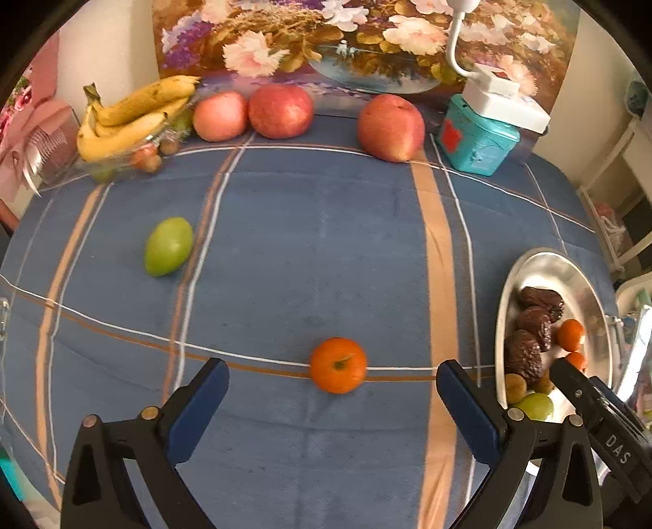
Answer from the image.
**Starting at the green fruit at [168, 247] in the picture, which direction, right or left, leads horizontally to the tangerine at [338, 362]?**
right

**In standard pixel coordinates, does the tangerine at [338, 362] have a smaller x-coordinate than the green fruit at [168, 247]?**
no

